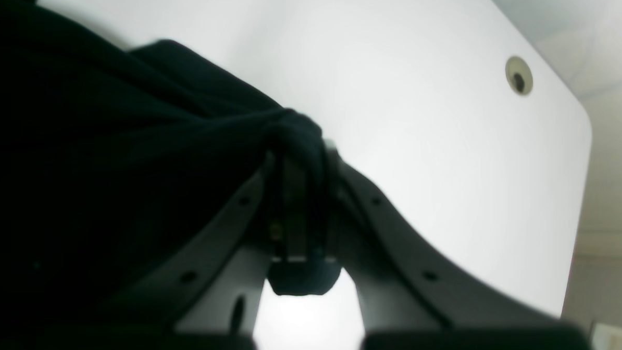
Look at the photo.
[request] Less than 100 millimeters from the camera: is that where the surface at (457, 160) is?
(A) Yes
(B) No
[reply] B
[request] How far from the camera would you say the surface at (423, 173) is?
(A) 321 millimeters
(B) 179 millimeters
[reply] A
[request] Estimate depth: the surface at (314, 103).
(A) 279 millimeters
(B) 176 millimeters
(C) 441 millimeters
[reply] A
